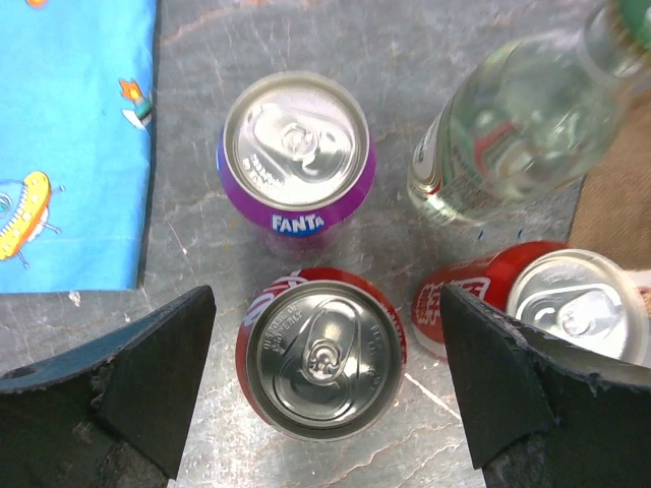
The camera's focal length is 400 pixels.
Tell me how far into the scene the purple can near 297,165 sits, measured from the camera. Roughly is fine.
6 inches
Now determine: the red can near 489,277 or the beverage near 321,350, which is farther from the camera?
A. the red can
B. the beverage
A. the red can
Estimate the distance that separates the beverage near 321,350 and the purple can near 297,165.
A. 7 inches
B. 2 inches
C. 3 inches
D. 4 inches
C. 3 inches
